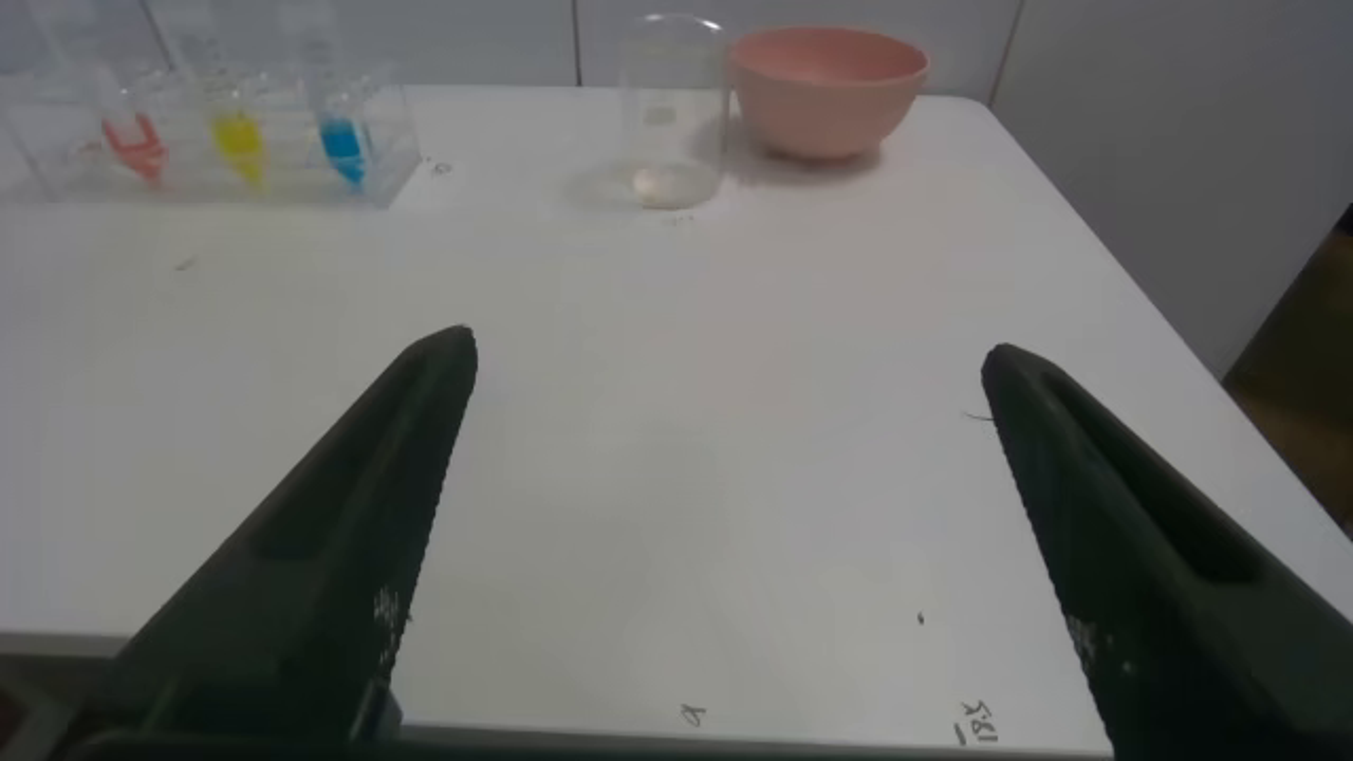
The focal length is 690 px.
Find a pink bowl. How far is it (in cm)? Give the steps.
Pixel: (800, 91)
Edges: (738, 94), (916, 94)
Apparent span = 916 - 738 = 178 px
Real span ≈ 12.5 cm
Distance from the camera = focal length × real span / apparent span = 690 × 12.5 / 178 = 48.5 cm
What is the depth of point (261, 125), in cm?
45.5
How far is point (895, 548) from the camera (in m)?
0.267
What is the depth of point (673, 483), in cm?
29.2
